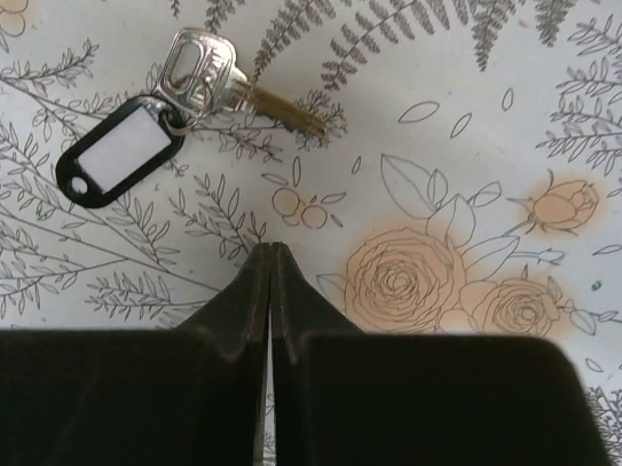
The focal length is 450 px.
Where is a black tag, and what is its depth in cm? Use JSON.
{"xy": [131, 144], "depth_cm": 14.5}
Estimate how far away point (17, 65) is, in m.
0.14
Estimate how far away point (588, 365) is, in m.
0.16
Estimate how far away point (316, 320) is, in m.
0.08
